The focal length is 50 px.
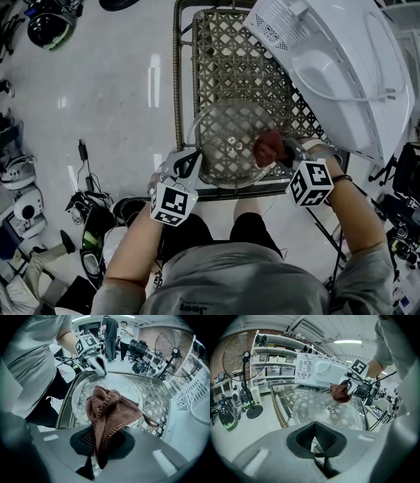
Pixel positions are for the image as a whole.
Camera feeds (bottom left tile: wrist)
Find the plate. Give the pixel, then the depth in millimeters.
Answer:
[108,385], 225 millimeters

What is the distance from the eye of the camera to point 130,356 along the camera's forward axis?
7.158 ft

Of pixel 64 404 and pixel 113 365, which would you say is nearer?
pixel 64 404

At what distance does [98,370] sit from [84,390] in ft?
0.354

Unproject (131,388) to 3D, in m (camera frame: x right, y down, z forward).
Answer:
(0.117, -0.040, 0.200)

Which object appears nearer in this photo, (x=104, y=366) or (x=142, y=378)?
(x=104, y=366)

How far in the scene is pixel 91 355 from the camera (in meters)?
0.168

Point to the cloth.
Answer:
(110, 410)

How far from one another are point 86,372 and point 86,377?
0.029 metres

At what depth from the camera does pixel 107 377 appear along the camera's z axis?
0.235 metres

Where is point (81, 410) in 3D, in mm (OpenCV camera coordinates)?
(-83, 45, 160)

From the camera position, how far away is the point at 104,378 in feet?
0.769

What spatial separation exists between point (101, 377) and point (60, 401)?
1170 mm

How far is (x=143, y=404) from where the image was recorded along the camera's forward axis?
17.6 centimetres

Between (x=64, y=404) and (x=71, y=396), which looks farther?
(x=71, y=396)

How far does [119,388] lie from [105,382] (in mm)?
74

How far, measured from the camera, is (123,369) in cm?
151.0

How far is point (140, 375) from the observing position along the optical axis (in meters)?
0.249

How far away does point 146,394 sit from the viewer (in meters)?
0.195
